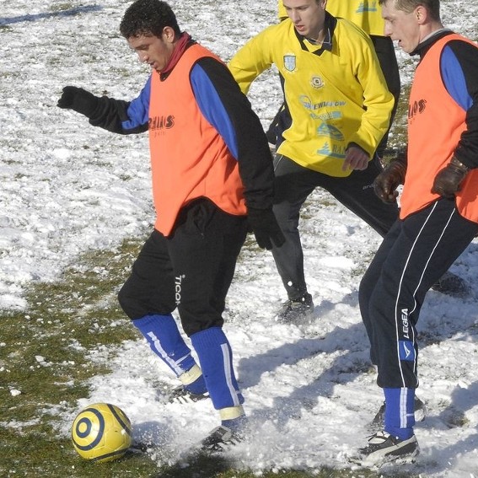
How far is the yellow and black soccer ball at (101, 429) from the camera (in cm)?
834.4
